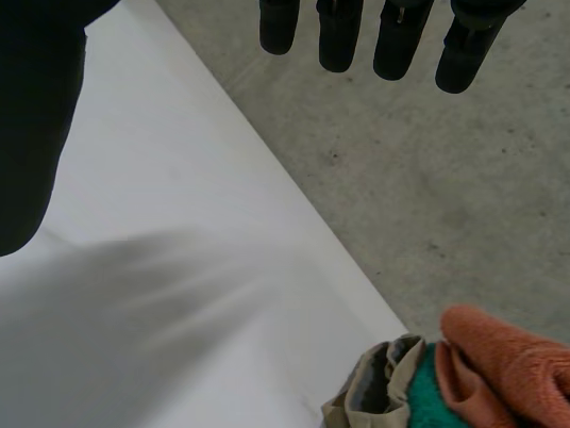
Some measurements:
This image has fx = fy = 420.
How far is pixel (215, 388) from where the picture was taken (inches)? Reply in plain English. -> About 9.2in from the camera.
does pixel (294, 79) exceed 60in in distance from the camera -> no
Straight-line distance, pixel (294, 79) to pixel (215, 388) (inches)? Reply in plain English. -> roughly 21.6in
